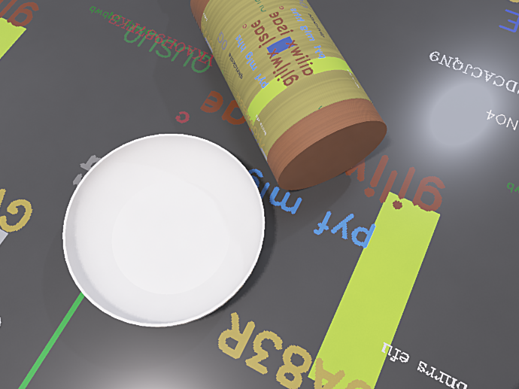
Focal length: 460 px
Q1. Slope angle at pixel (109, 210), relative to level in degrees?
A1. 28 deg

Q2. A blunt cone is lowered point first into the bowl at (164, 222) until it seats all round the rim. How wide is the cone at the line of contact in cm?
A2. 10.9cm

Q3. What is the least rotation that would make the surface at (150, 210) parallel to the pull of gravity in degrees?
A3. 90 deg

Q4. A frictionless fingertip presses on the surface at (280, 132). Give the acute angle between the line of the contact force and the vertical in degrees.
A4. 50 deg

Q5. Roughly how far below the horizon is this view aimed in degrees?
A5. 68 deg

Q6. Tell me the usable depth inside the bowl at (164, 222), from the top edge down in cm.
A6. 2.4cm

